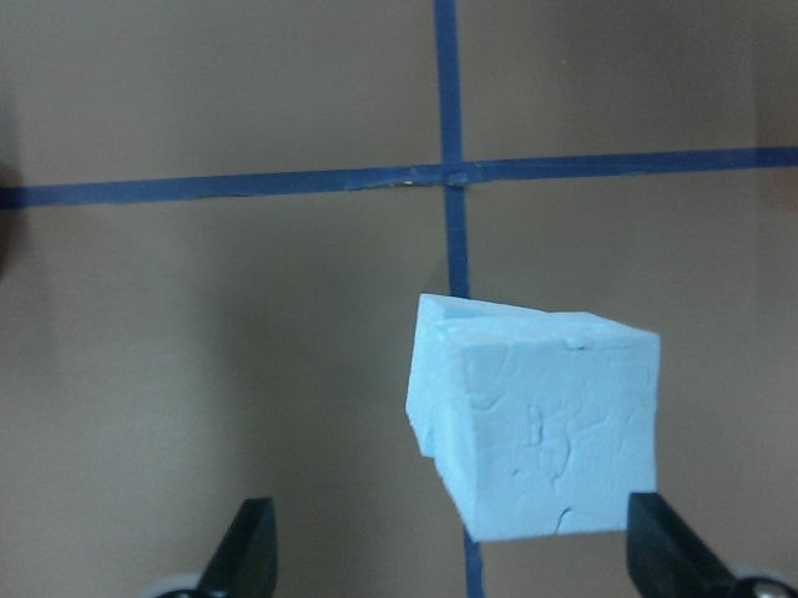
(1) how much further does the gripper need to advance to be level with the resting blue block located at (533, 404)
Solution: The resting blue block located at (533, 404) is 1.4 cm ahead.
(2) What's the left-right separation from the fingertips to the resting blue block located at (533, 404)?
Solution: It comes to 2.6 cm right.
(3) Figure out if the end effector must move up or down in its own image frame to point at the resting blue block located at (533, 404).
Solution: Up in the wrist-cam view.
